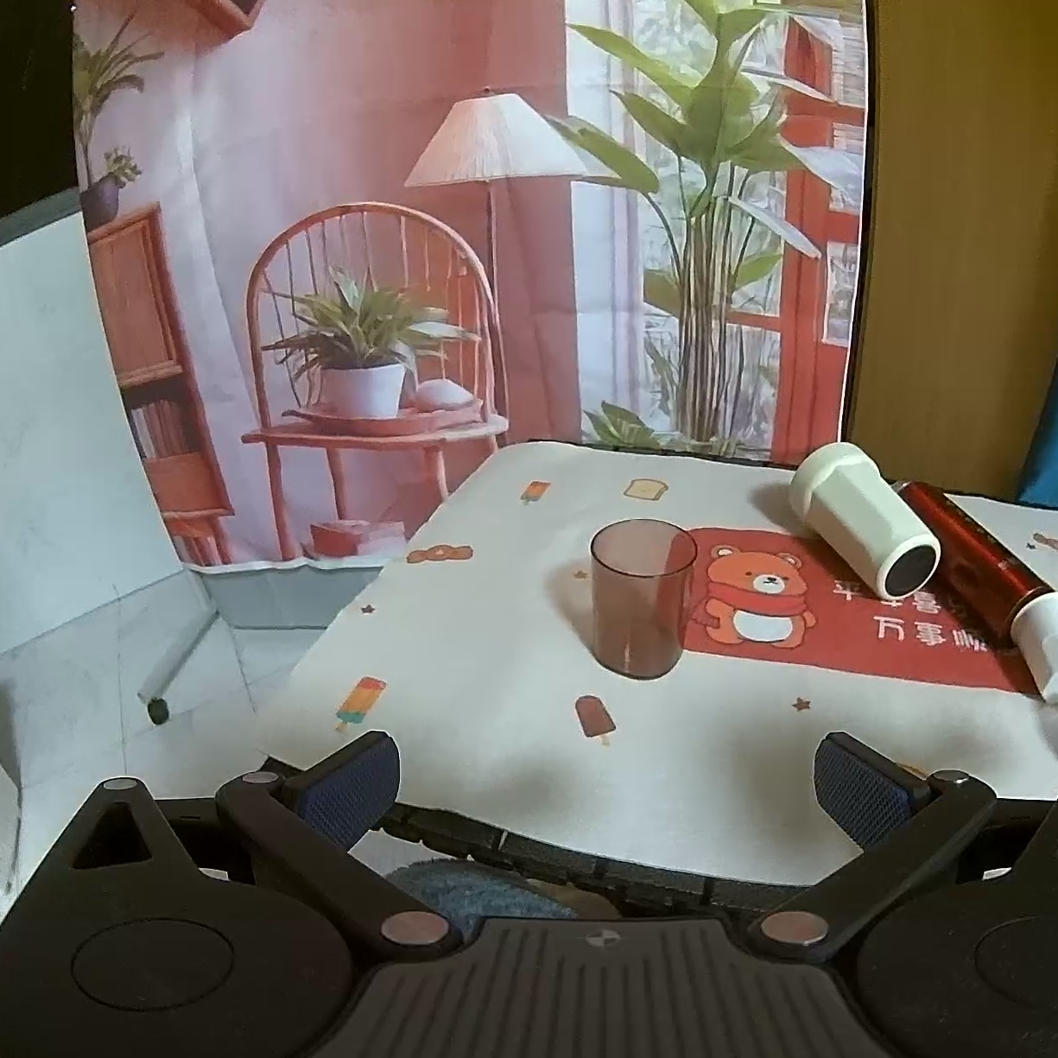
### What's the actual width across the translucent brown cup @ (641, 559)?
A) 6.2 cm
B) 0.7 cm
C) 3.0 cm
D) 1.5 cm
A

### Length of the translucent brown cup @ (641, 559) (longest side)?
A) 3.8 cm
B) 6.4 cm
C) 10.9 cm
C

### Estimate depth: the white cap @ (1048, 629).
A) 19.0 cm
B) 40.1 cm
B

